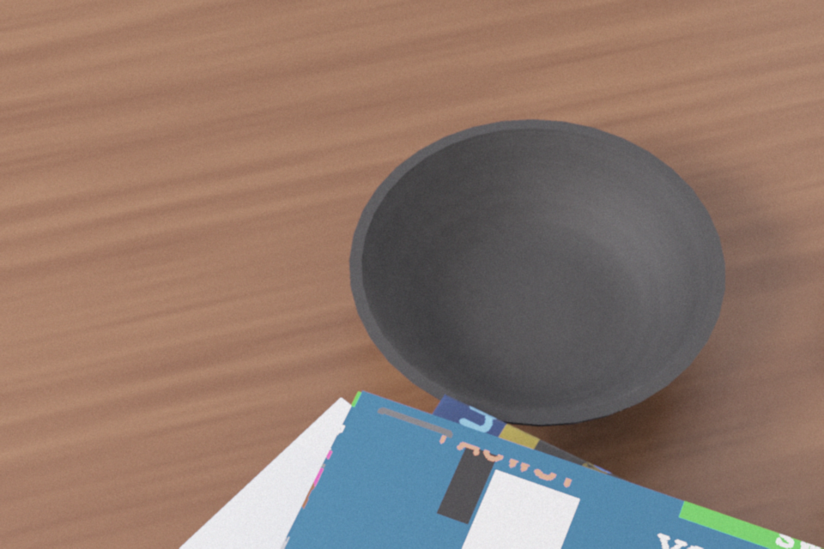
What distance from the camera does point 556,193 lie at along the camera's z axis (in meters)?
0.432

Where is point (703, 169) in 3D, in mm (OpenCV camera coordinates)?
(78, -28, 449)

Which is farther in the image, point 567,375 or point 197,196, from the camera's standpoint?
point 197,196

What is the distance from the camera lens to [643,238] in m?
0.423

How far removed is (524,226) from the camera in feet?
1.419

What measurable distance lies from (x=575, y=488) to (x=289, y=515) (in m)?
0.059

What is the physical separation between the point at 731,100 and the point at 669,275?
73 millimetres

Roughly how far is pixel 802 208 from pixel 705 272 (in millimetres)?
53

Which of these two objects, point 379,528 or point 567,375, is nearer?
point 379,528

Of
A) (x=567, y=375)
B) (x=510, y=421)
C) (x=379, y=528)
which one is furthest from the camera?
(x=567, y=375)

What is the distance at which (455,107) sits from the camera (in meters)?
0.463

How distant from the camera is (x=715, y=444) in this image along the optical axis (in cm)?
40.0

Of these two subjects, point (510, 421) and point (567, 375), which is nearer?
point (510, 421)

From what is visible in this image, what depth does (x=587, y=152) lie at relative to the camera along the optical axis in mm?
426

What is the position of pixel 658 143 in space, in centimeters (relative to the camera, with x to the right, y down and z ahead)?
(6.7, -3.6, 45.4)

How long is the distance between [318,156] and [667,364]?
0.119 metres

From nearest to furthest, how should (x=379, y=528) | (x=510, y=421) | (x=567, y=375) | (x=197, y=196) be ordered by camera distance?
1. (x=379, y=528)
2. (x=510, y=421)
3. (x=567, y=375)
4. (x=197, y=196)

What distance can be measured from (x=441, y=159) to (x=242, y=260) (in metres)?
0.058

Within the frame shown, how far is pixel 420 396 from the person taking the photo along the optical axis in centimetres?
40.9

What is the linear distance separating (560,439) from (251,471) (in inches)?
2.93

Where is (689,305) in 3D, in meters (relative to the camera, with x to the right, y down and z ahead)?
(0.067, 0.008, 0.403)

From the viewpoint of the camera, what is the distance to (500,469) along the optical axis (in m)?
0.330

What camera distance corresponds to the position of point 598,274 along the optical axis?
42.5 cm
